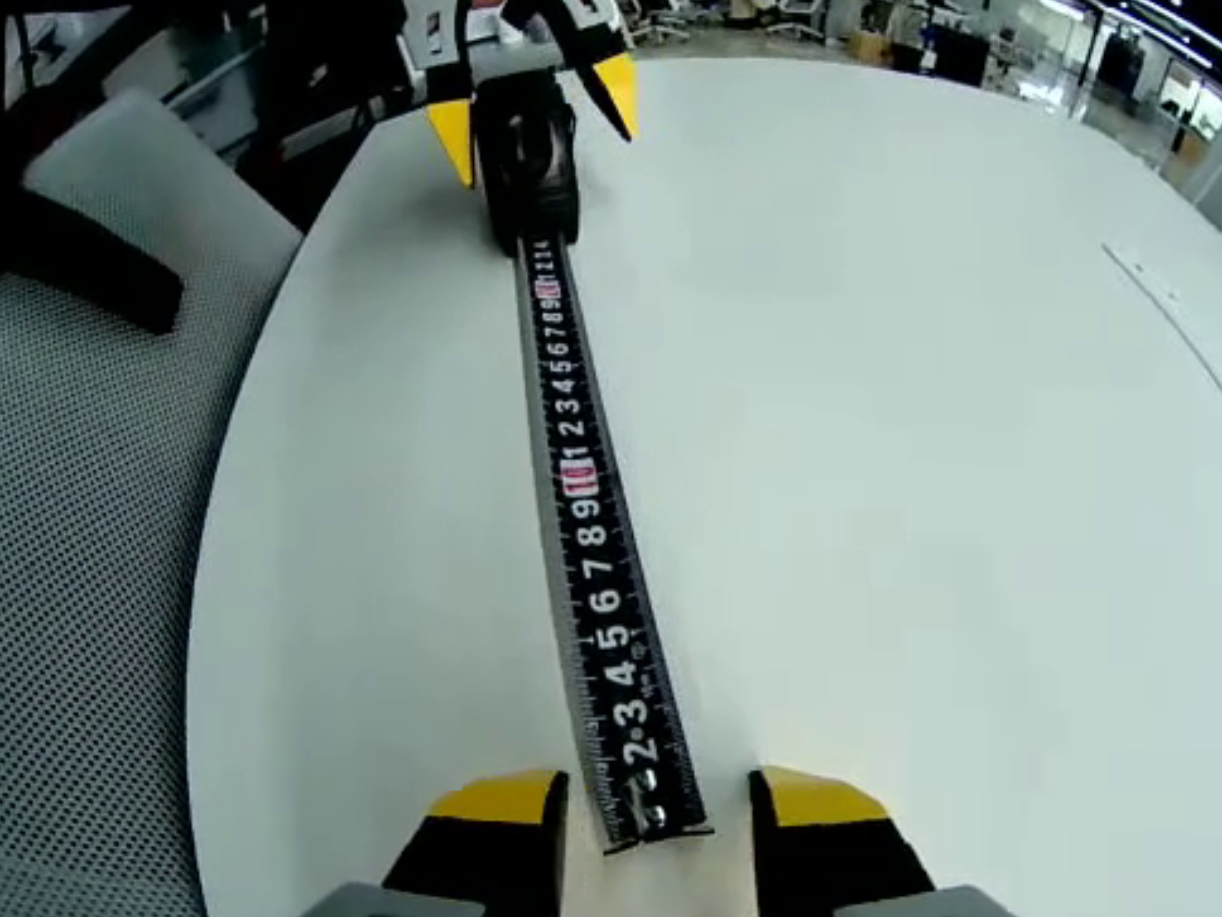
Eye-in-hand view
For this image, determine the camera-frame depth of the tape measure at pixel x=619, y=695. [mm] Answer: About 130 millimetres.
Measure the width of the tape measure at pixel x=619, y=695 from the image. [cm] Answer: Around 2.5 centimetres across.
